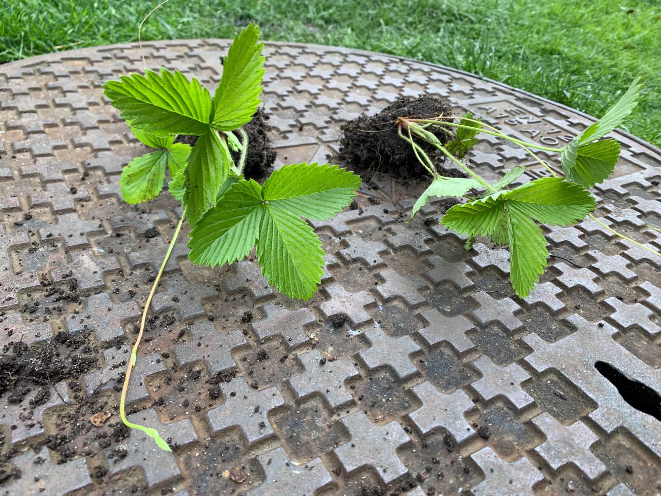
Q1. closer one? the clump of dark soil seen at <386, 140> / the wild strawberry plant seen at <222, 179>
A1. The wild strawberry plant.

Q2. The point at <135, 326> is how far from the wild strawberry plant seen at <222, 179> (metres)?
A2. 0.088 metres.

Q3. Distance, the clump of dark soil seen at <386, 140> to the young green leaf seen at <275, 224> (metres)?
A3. 0.156 metres.

